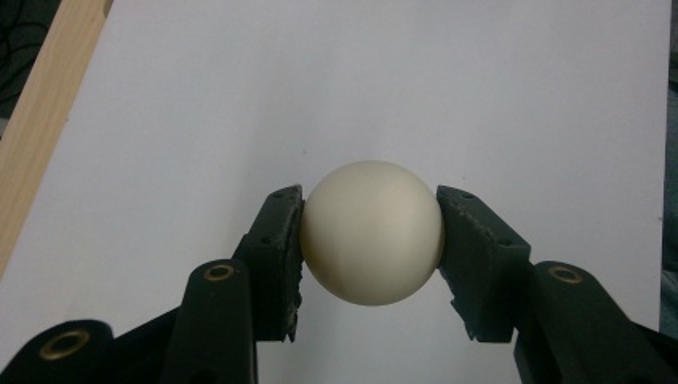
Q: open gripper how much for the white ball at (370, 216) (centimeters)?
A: 3.2 centimeters.
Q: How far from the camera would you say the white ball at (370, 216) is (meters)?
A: 0.072 meters.
